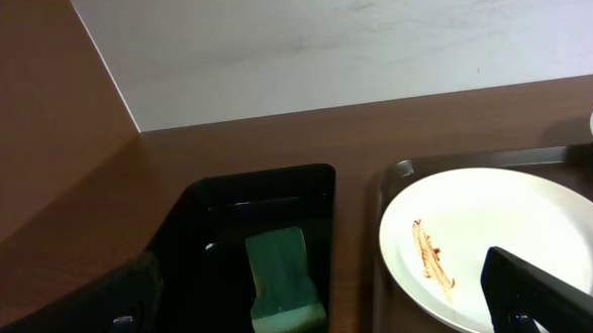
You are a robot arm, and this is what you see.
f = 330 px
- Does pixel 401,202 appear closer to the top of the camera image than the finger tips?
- Yes.
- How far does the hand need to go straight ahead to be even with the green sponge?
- About 9.5 centimeters.
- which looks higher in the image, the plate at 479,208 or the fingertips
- The plate at 479,208.
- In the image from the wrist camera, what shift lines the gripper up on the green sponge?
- Left by 2.6 centimeters; down by 14.1 centimeters.
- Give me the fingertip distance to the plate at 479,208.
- About 28.1 centimeters.
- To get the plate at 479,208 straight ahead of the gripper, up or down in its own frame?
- Down.
